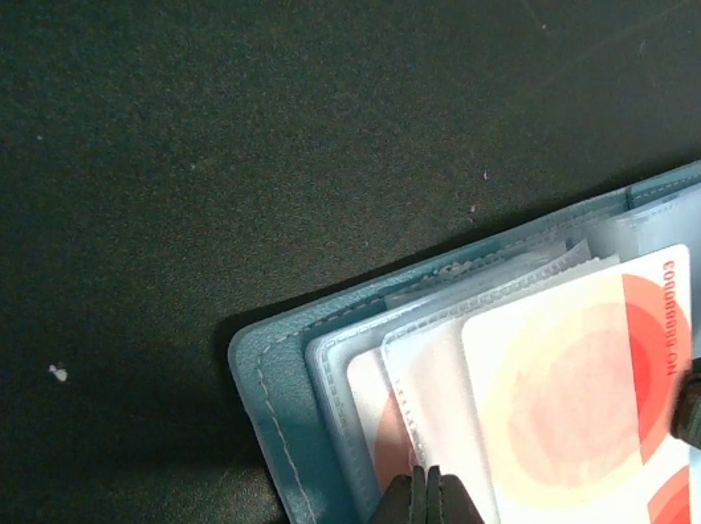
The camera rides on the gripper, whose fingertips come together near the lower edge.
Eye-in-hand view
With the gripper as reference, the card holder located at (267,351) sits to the left.
